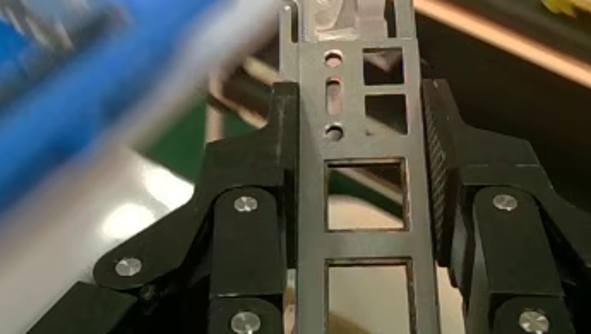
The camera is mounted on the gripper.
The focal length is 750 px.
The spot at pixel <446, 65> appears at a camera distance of 148 cm.
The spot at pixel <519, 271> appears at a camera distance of 10 cm.
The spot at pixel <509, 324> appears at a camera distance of 9 cm.
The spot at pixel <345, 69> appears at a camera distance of 17 cm.
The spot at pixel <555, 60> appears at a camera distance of 101 cm.
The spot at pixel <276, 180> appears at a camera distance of 13 cm.
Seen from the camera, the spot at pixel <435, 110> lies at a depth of 15 cm.
